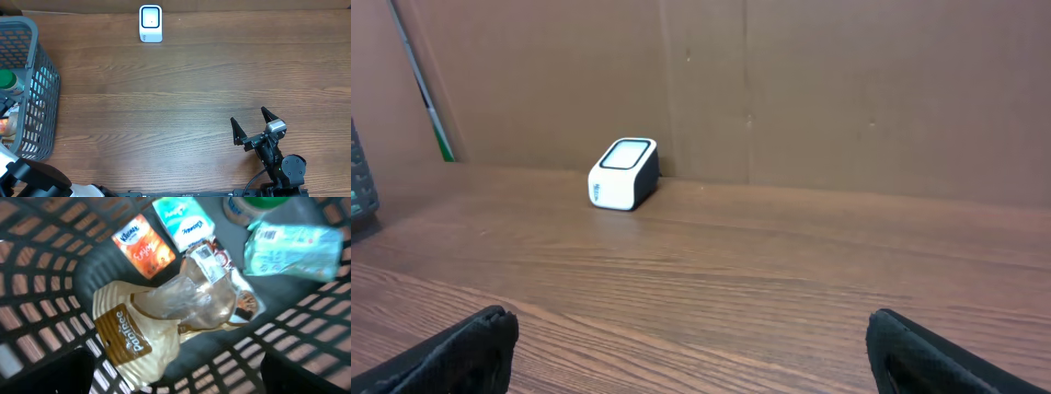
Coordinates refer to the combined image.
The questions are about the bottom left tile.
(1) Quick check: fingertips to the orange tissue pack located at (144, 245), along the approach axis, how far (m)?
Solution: 0.173
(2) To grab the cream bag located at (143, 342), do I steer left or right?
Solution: left
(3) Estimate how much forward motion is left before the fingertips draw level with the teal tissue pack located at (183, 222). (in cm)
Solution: 17.9
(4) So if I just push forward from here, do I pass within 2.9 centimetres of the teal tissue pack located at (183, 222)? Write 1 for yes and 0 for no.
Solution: 0
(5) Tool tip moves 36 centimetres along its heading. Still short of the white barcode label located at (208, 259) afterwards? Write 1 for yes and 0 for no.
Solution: 0
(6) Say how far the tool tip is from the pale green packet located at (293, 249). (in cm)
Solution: 23.8
